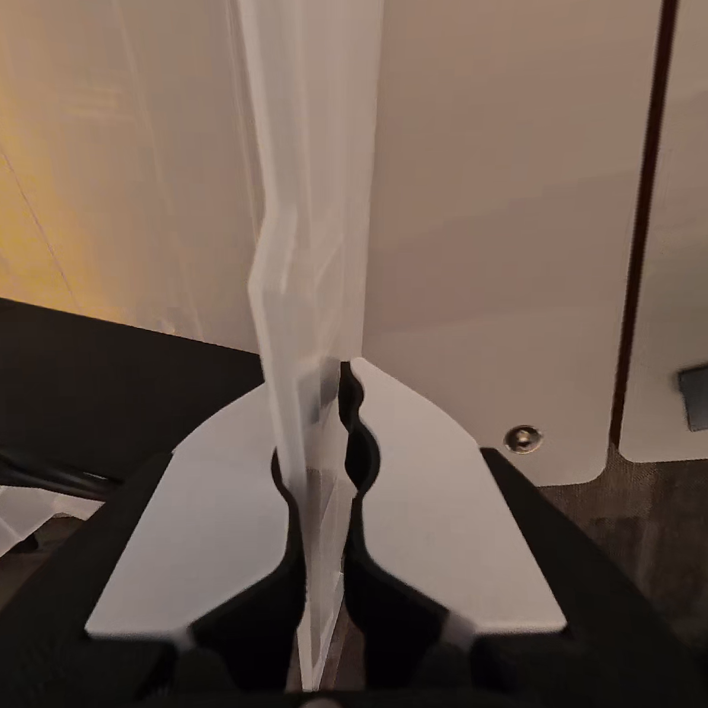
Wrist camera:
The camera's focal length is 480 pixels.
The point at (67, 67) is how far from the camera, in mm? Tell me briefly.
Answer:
The camera sees the point at (67, 67) at a depth of 154mm.
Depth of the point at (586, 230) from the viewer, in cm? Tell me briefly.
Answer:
In this image, the depth of the point at (586, 230) is roughly 37.6cm.
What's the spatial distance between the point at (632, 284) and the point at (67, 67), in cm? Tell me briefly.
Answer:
Between the point at (632, 284) and the point at (67, 67), the distance is 41.9cm.
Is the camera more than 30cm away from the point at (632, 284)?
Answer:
Yes.
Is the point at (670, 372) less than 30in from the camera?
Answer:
Yes.
